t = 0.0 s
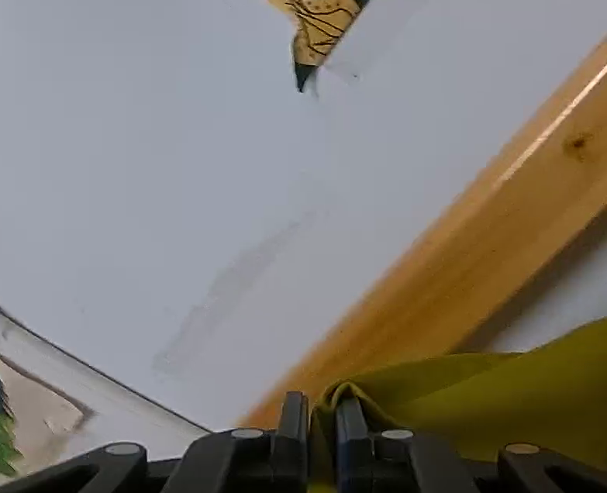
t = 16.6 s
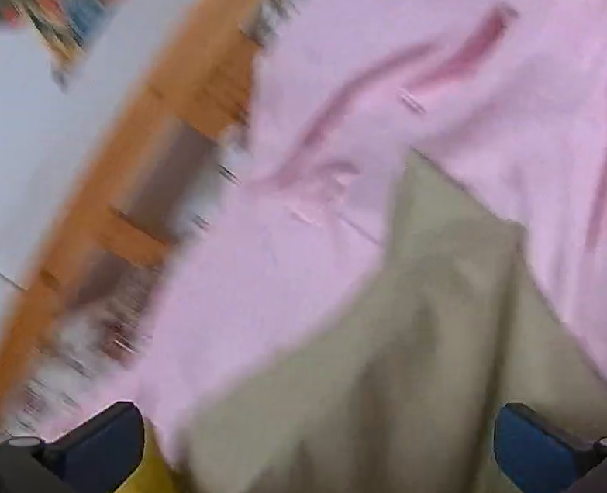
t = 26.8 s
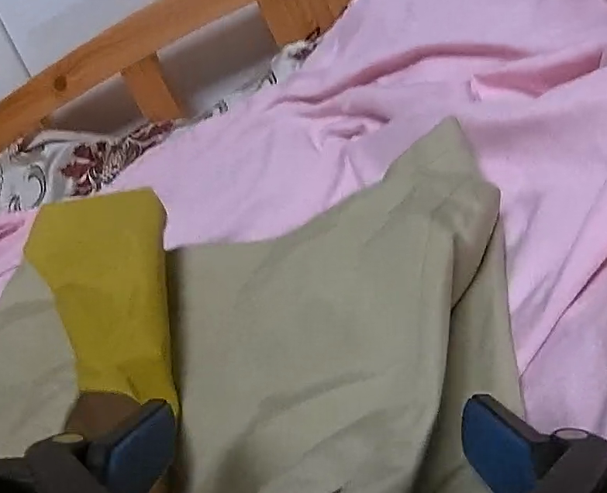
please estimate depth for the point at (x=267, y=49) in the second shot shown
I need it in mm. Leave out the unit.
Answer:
478
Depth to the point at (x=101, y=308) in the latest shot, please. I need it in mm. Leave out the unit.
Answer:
227
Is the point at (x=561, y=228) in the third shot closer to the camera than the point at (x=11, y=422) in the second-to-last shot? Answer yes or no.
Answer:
Yes.
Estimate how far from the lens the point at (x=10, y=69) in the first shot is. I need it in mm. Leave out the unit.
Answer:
305
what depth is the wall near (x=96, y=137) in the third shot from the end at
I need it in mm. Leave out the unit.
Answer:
326
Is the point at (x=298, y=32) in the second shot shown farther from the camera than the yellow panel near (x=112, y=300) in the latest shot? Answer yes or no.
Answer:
Yes.
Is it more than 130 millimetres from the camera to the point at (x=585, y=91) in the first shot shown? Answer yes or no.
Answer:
Yes.
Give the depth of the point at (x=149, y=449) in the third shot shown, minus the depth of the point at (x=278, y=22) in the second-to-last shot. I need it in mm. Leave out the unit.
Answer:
-357
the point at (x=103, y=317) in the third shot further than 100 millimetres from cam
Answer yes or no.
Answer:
Yes.
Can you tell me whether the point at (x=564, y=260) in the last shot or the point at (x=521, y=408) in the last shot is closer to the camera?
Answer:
point at (x=521, y=408) in the last shot
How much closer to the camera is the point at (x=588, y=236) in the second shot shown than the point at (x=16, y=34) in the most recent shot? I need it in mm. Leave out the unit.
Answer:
524
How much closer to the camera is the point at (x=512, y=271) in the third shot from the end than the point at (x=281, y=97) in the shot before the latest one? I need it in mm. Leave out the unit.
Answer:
166
